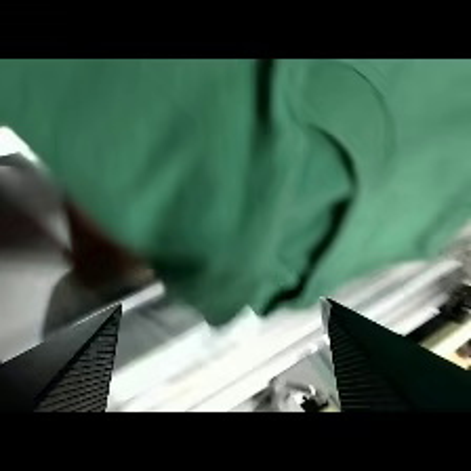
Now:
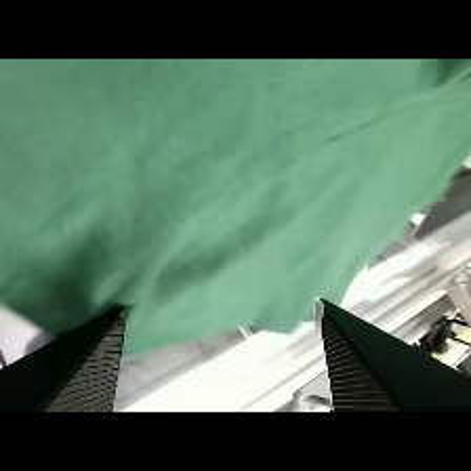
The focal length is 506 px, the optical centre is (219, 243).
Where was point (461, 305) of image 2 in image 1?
out of view
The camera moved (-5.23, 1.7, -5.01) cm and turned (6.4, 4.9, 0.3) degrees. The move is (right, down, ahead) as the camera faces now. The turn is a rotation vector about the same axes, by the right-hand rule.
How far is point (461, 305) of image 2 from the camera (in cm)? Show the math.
In image 1: out of view, so can't triangulate
Depth ≈ 48.6 cm
